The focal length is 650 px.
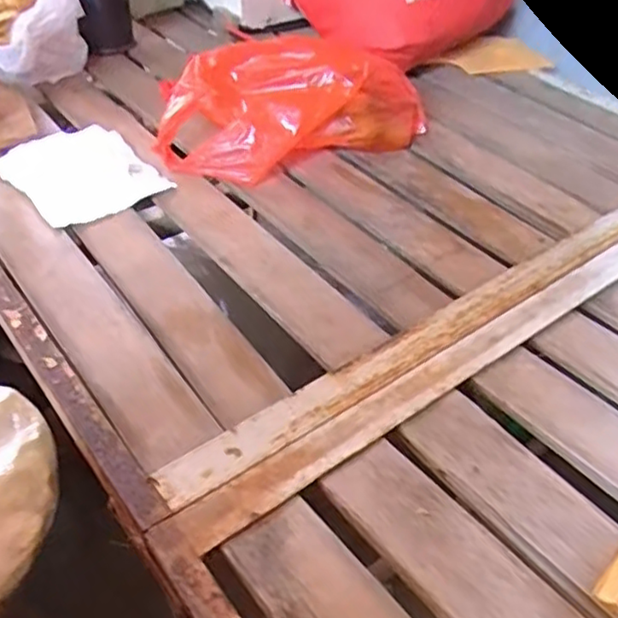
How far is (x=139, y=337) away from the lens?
1.615 ft

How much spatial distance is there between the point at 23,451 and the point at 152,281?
7.15 inches

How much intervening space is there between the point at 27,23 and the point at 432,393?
65.5cm

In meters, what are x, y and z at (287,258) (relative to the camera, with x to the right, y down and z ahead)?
(-0.019, -0.044, 0.564)

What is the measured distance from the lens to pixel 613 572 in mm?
357

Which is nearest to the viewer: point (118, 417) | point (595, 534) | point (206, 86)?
point (595, 534)

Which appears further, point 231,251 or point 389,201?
point 389,201

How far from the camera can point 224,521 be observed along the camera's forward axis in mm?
389

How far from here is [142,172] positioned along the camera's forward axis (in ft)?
2.147

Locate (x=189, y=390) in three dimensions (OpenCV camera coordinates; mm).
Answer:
(-88, 60, 477)

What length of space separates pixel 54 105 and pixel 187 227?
309 mm

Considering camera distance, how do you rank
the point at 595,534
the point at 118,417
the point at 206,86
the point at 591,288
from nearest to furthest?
the point at 595,534, the point at 118,417, the point at 591,288, the point at 206,86

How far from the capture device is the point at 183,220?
0.625 m

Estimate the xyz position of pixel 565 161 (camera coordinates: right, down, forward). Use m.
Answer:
(0.292, -0.168, 0.735)

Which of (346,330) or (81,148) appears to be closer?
(346,330)

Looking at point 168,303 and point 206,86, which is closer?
point 168,303

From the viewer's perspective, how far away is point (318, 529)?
0.392 metres

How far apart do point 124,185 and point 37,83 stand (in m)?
0.283

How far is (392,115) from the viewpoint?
708 mm

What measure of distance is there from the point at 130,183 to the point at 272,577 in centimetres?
42.2

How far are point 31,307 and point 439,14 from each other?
0.598 meters

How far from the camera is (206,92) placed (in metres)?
0.654

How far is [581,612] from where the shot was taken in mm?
346
